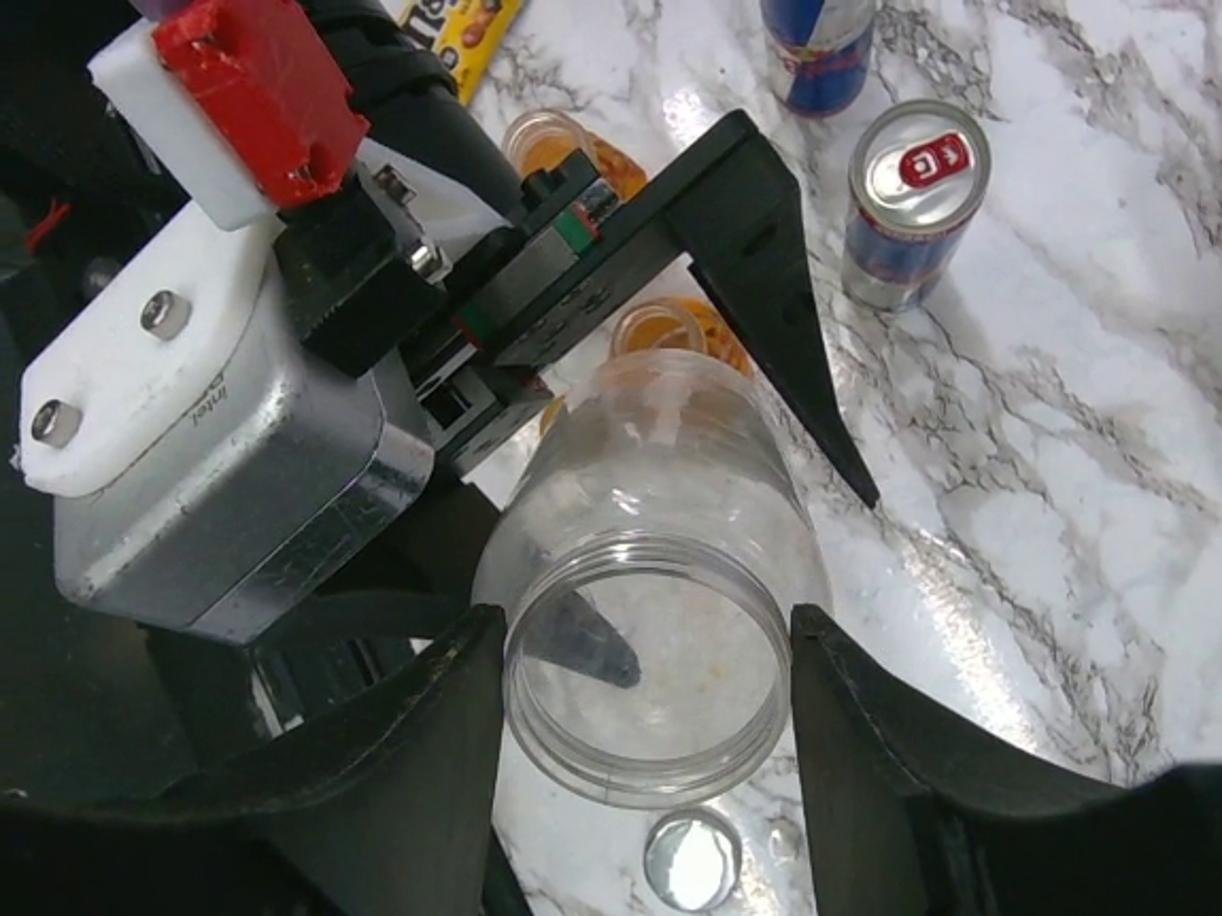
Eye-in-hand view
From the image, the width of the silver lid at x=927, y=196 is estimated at 50 mm.
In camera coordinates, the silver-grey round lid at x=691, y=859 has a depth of 462 mm.
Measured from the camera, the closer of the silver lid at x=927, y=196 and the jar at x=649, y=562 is the jar.
